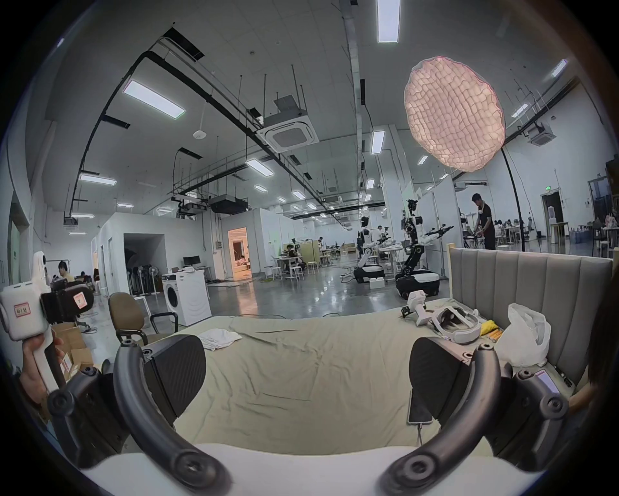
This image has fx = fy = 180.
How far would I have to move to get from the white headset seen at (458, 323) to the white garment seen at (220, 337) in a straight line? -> Just about 129.7 centimetres.
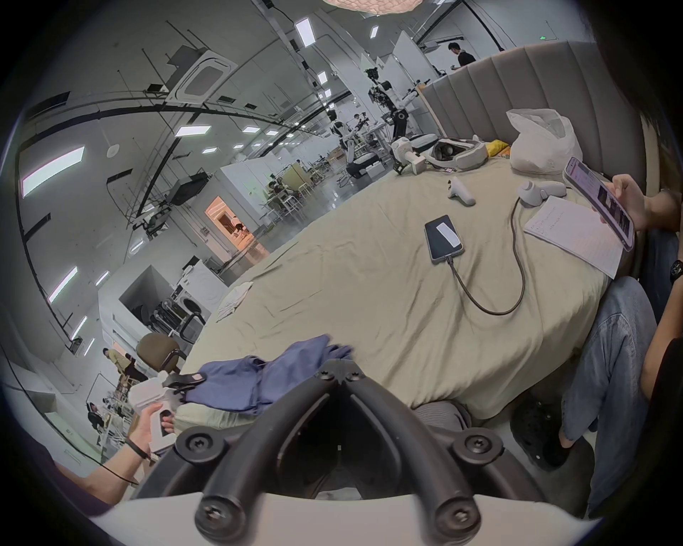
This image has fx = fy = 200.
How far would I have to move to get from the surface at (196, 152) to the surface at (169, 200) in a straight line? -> Just about 201.2 centimetres.
